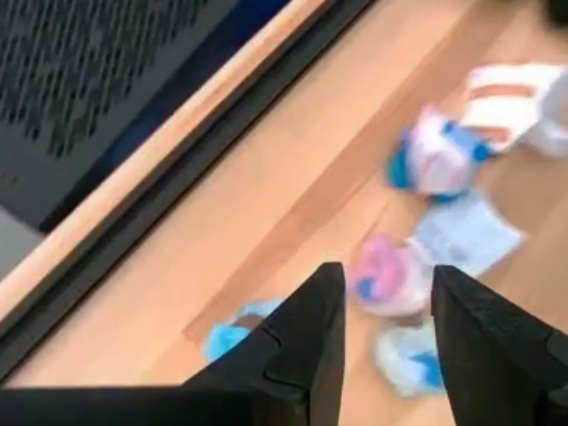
Query: Can you measure the surface at (167, 283) to the surface at (71, 281)?
1: 28 mm
2: 15 mm
3: 51 mm
4: 8 mm
Result: 3
Query: Guess how far the surface at (167, 283) is from the lens.
1: 305 mm
2: 655 mm
Result: 1
Query: the depth at the surface at (58, 66)?
1: 318 mm
2: 181 mm
3: 558 mm
Result: 3
Query: distance camera the surface at (183, 283)
1: 145 mm
2: 305 mm
3: 643 mm
4: 69 mm
Result: 2
